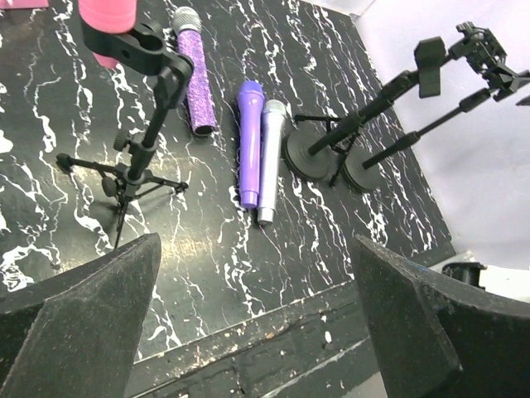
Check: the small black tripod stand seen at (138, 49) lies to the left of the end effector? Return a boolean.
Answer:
true
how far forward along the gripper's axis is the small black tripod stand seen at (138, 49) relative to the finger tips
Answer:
12.2 centimeters ahead.
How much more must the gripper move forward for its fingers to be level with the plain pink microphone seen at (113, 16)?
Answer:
About 12.6 centimeters.
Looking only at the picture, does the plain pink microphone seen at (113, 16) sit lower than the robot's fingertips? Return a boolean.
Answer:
False.
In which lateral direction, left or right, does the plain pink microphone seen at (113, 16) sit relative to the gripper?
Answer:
I'm going with left.
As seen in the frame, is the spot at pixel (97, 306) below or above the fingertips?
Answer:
The spot at pixel (97, 306) appears below the fingertips in the frame.
